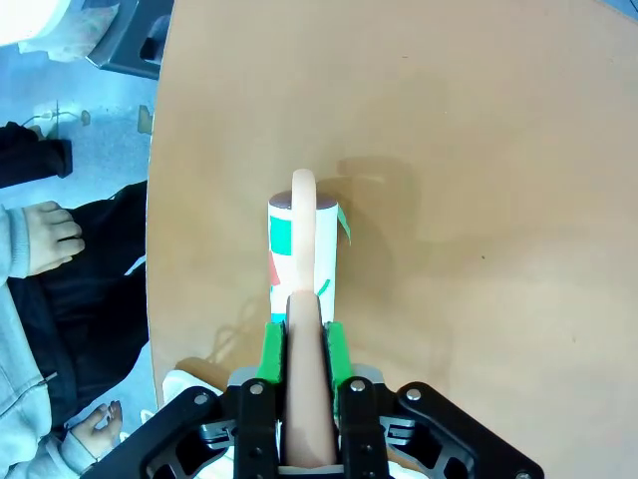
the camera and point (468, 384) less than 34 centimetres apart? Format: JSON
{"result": true}
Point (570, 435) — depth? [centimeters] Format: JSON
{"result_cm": 25.3}
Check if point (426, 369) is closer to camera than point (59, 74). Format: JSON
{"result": true}
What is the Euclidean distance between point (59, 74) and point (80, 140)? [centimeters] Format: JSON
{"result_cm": 36.2}
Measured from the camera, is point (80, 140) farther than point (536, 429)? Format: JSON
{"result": true}
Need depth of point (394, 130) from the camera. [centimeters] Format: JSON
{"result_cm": 22.1}
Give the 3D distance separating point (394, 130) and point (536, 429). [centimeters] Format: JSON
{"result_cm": 29.5}
